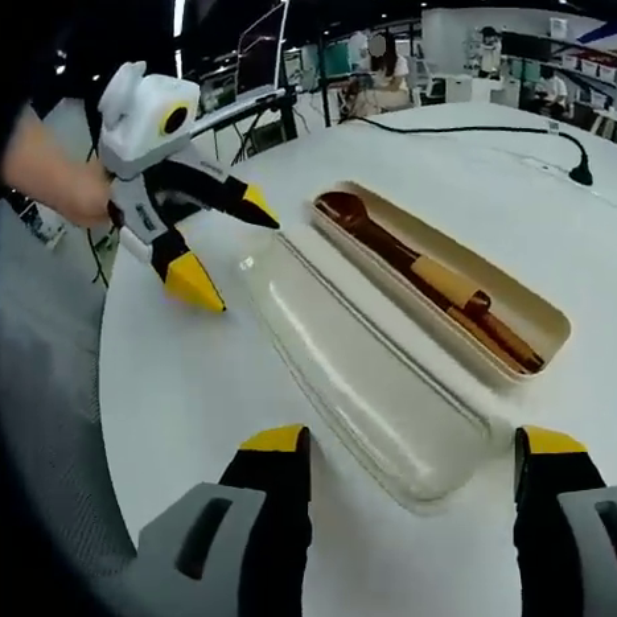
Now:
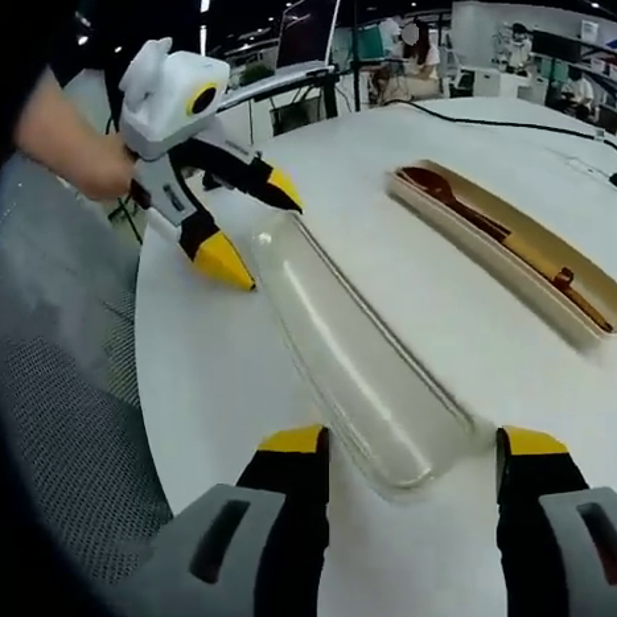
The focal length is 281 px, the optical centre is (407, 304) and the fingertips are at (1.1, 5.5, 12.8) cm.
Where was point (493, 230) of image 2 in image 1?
[402, 254]
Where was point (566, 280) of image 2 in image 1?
[483, 304]
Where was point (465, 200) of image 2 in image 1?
[381, 221]
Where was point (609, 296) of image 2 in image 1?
[542, 318]
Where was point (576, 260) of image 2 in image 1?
[498, 281]
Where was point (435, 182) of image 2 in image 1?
[350, 207]
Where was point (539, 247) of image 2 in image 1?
[454, 268]
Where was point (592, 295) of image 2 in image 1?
[520, 317]
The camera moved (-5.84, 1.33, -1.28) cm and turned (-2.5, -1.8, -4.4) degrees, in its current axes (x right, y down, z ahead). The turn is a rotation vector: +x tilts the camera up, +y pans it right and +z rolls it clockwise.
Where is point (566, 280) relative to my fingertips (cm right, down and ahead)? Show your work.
Same point in image 1: (483, 304)
Lens distortion: too large to triangulate
Depth ≈ 16.4 cm
Right of the camera ≈ 10.5 cm
Down from the camera ≈ -1.6 cm
From the fingertips = (right, down, depth) - fingertips = (10.5, -1.6, 16.4) - (1.1, 5.5, 12.8) = (9.4, -7.1, 3.6) cm
Between the fingers? no
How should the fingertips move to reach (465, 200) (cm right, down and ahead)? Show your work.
Same point in image 1: (381, 221)
Lens distortion: too large to triangulate
Depth ≈ 22.7 cm
Right of the camera ≈ 5.0 cm
Down from the camera ≈ -9.1 cm
From the fingertips = (right, down, depth) - fingertips = (5.0, -9.1, 22.7) - (1.1, 5.5, 12.8) = (3.9, -14.6, 9.9) cm
Between the fingers? no
